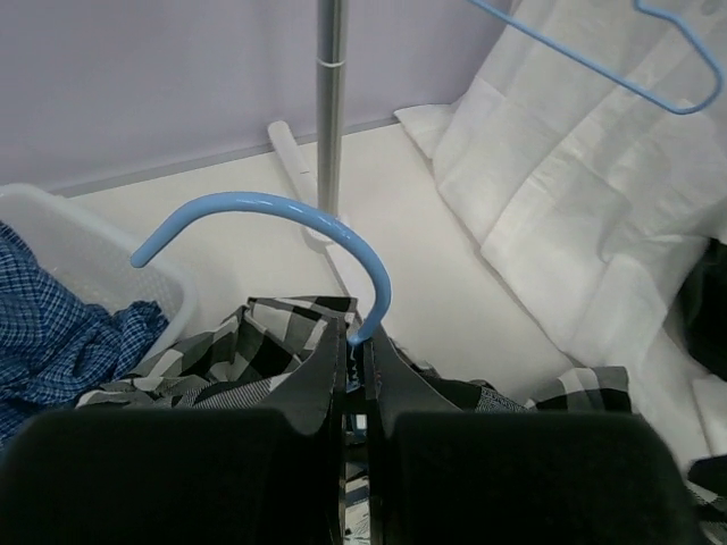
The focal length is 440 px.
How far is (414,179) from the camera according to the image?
24.05 inches

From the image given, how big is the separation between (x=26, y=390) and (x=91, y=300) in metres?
0.16

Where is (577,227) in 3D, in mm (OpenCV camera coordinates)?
(260, -60, 540)

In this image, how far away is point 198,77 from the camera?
519mm

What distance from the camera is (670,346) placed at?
51.5 centimetres

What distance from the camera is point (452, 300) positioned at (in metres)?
0.53

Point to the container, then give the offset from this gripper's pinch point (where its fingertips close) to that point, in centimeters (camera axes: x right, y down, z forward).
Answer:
(91, 239), offset (-27.5, -5.8, 29.5)

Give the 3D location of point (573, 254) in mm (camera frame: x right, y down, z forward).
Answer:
(255, -27, 541)

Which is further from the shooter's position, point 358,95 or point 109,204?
point 358,95

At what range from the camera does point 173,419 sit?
0.03 m

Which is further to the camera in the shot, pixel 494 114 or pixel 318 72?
pixel 494 114

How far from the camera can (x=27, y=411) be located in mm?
368

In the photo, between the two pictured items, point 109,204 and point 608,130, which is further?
point 109,204

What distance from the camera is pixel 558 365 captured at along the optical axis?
0.50m

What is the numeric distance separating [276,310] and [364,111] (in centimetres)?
34.2

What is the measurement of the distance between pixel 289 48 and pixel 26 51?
10.45 inches

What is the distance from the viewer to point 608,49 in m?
0.45

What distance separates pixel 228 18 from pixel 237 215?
22.3cm

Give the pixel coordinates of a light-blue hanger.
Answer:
[290,210]
